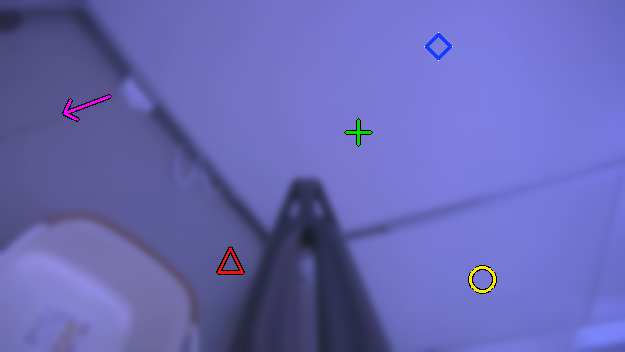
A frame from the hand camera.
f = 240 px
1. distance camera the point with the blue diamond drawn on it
about 541 millimeters
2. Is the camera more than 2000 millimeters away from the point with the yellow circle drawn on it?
nope
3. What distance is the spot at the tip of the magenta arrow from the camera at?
about 474 millimeters
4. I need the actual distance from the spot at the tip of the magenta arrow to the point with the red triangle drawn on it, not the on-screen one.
about 580 millimeters
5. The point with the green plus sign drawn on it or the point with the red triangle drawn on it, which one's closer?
the point with the green plus sign drawn on it
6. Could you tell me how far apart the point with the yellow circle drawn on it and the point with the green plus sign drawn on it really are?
about 935 millimeters
